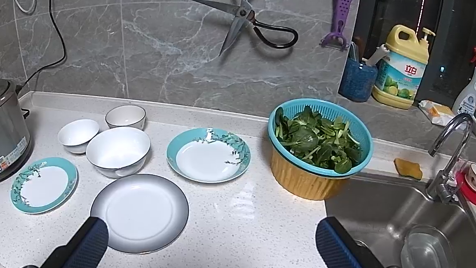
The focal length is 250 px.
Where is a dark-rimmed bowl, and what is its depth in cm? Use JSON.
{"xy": [125, 117], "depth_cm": 73.9}
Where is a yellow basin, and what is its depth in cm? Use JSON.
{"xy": [301, 181], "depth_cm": 52.2}
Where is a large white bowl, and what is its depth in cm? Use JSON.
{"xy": [118, 151], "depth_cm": 64.5}
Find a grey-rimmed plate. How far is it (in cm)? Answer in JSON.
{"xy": [140, 218], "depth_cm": 47.8}
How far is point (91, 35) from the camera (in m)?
0.641
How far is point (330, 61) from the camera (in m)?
0.576
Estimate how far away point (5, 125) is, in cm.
48.1
